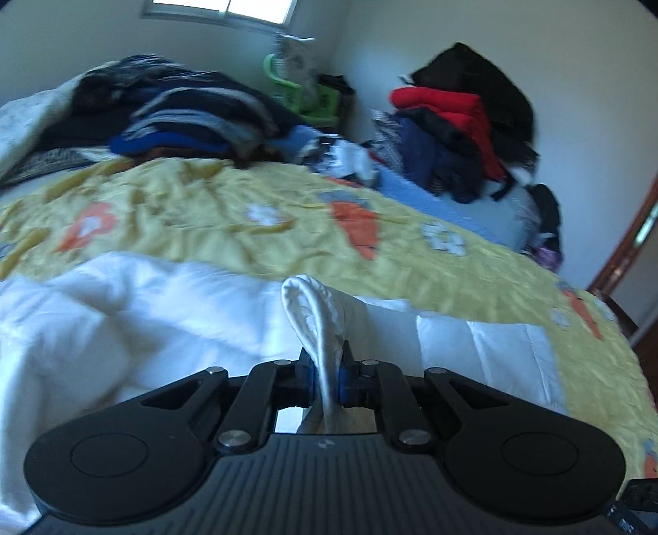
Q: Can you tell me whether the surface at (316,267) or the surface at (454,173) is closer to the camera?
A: The surface at (316,267), it seems.
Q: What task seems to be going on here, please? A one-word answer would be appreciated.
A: Folding
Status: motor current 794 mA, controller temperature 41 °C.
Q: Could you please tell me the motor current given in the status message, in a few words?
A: It is 794 mA.
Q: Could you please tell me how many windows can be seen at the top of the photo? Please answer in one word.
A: One
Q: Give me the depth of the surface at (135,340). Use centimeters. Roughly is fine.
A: Approximately 20 centimeters.
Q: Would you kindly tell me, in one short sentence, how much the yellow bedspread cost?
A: I'm sorry, but I can't tell its price from the photo.
